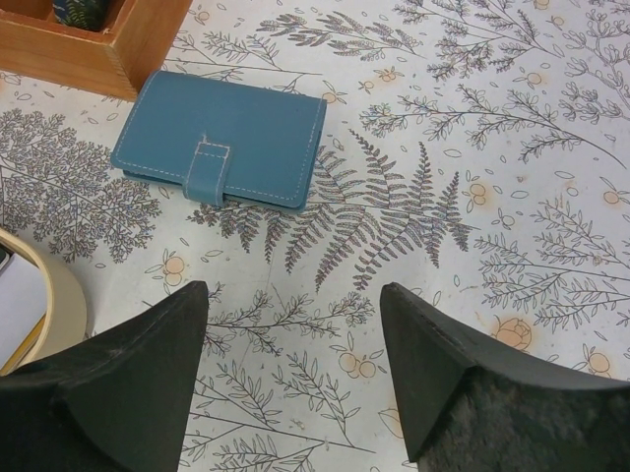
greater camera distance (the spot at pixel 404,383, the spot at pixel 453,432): The spot at pixel 404,383.
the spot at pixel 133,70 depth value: 9.5in.
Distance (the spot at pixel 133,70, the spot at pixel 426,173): 7.1in.
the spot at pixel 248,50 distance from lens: 11.0in.
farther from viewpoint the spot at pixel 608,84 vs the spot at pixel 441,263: The spot at pixel 608,84.
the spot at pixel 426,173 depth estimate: 10.0in.
